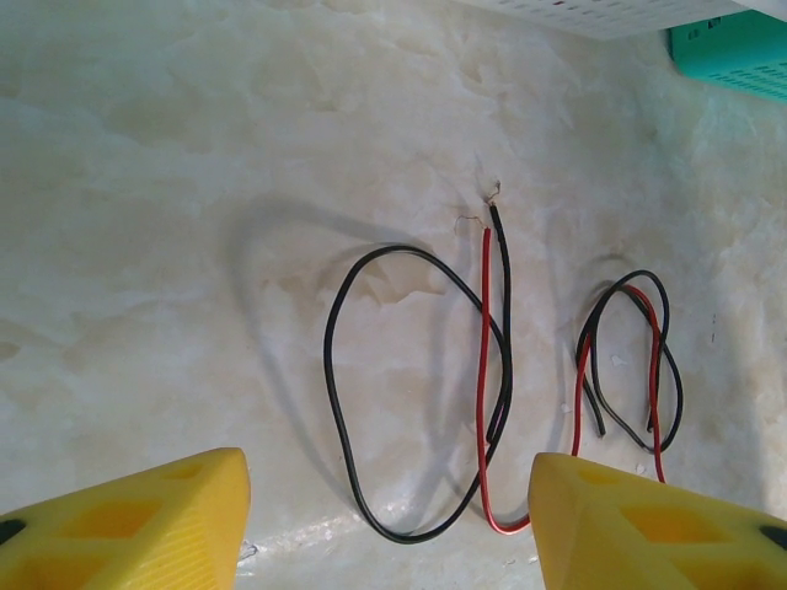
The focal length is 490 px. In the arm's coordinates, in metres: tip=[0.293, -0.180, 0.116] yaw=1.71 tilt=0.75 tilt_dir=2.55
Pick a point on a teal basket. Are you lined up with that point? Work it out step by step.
Teal basket: at (735, 52)
Spot straight below the gripper: (242, 407)
Error right in the picture ≈ 0.278 m
Error up in the picture ≈ 0.202 m
Picture right, in the arm's axes = (cos(yaw), sin(yaw)) = (cos(1.71), sin(1.71)) = (-0.139, 0.990)
Picture up, in the arm's axes = (-sin(yaw), cos(yaw)) = (-0.990, -0.139)
Move = error right · picture right + error up · picture up = 0.278 · (-0.139, 0.990) + 0.202 · (-0.990, -0.139) = (-0.239, 0.247) m
New position = tip + move = (0.293, -0.180) + (-0.239, 0.247) = (0.054, 0.067) m
Distance to move = √((-0.239)² + 0.247²) = 0.344 m
Lined up (within 0.02 m)? 0.344 ≥ 0.02, so no
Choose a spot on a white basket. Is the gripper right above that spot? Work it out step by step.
White basket: at (612, 23)
Spot straight below the gripper: (242, 407)
Error right in the picture ≈ 0.174 m
Error up in the picture ≈ 0.191 m
Picture right, in the arm's axes = (cos(yaw), sin(yaw)) = (cos(1.71), sin(1.71)) = (-0.139, 0.990)
Picture up, in the arm's axes = (-sin(yaw), cos(yaw)) = (-0.990, -0.139)
Move = error right · picture right + error up · picture up = 0.174 · (-0.139, 0.990) + 0.191 · (-0.990, -0.139) = (-0.213, 0.146) m
New position = tip + move = (0.293, -0.180) + (-0.213, 0.146) = (0.080, -0.034) m
Distance to move = √((-0.213)² + 0.146²) = 0.258 m
Lined up (within 0.02 m)? 0.258 ≥ 0.02, so no
